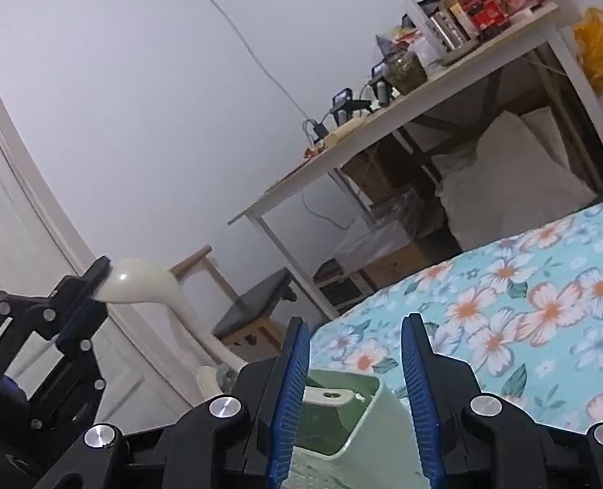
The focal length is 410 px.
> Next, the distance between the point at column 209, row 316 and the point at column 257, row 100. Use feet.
5
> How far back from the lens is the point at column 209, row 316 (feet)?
6
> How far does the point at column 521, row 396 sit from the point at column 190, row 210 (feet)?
6
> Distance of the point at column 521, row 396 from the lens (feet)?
1
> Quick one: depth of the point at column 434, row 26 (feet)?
4
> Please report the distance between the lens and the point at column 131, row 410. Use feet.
5
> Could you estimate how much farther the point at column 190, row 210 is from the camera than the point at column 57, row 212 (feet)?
1
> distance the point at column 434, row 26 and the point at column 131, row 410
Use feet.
6
